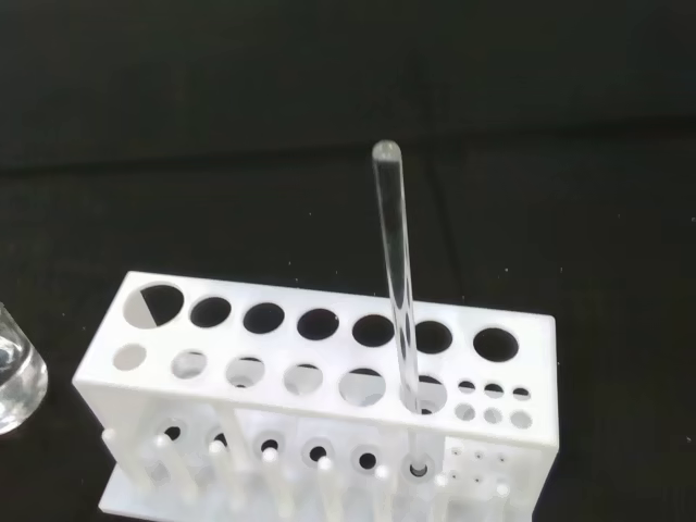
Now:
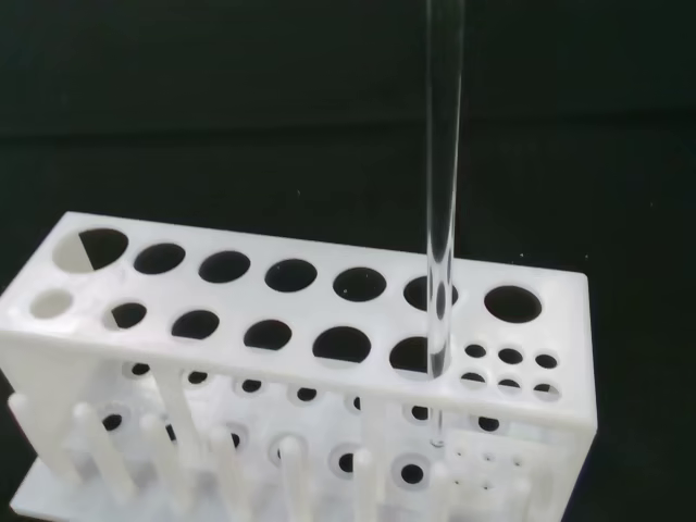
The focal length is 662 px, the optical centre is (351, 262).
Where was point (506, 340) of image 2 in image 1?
[490, 377]
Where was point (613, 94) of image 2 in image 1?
[589, 103]
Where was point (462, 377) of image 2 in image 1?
[456, 410]
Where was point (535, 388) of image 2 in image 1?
[512, 417]
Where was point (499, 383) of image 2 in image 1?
[485, 413]
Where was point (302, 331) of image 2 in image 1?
[331, 374]
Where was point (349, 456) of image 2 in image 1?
[368, 456]
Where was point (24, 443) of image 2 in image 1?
[105, 453]
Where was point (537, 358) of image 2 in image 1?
[514, 391]
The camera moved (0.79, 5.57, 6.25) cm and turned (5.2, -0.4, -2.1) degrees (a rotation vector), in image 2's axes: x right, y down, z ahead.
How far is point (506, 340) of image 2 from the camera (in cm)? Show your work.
In image 1: (490, 377)
Lens distortion: small
Corrected for the turn = (490, 377) rotated by (-5.2, 0.4, 2.1) degrees = (492, 446)
Parallax in y = 446 − 340 = 106 px
Pixels from centre = 446 − 262 = 184 px
Depth = (focal length × move down − pixels from centre × move ahead) / parallax = (662 × 5.57 − 184 × 6.25) / 106 = (3687.34 − 1150) / 106 = 2537.34 / 106 = 23.9 cm
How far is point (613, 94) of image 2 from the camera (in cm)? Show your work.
In image 1: (589, 103)
Lens distortion: small
Corrected for the turn = (589, 103) rotated by (-5.2, 0.4, 2.1) degrees = (595, 174)
Parallax in y = 174 − 94 = 80 px
Pixels from centre = 174 − 262 = -88 px
Depth = (focal length × move down − pixels from centre × move ahead) / parallax = (662 × 5.57 − (-88) × 6.25) / 80 = (3687.34 − (-550)) / 80 = 4237.34 / 80 = 53.0 cm
